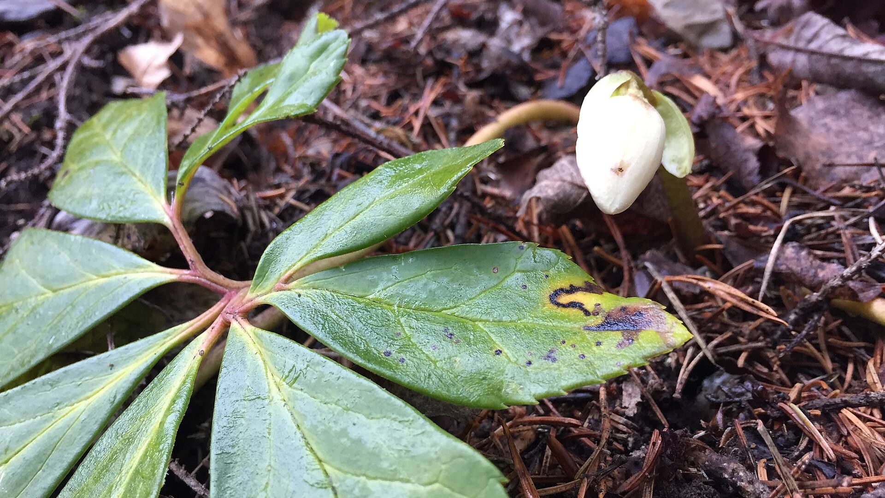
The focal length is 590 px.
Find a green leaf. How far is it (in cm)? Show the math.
Location: (479, 323)
Edges: (266, 302), (687, 338)
Size in the image = √((687 − 266)² + (338 − 302)²) = 423 px
Actual size ≈ 9.0 cm
Distance = focal length × actual size / size in the image = 590 × 9.0 / 423 = 12.6 cm
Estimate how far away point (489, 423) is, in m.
0.157
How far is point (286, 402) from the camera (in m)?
0.121
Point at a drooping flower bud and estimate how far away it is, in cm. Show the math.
Location: (618, 144)
Edges: (616, 213), (621, 74)
Size in the image = √((621 − 616)² + (213 − 74)²) = 139 px
Actual size ≈ 3.2 cm
Distance = focal length × actual size / size in the image = 590 × 3.2 / 139 = 13.6 cm
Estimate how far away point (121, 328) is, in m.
0.179
